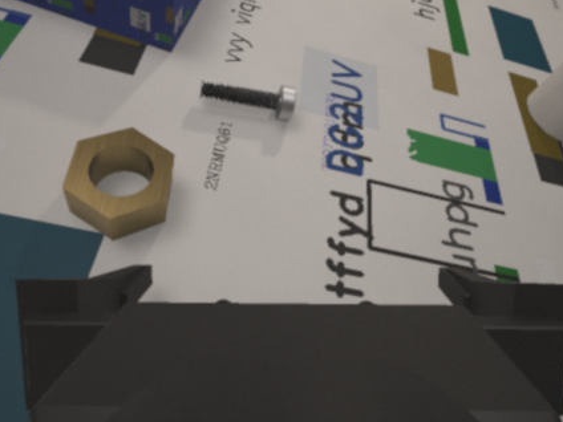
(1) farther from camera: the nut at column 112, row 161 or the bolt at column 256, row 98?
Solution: The bolt
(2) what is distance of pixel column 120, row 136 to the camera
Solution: About 18 centimeters
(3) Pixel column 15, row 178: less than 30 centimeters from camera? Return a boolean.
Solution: True
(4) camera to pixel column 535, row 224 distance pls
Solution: About 24 centimeters
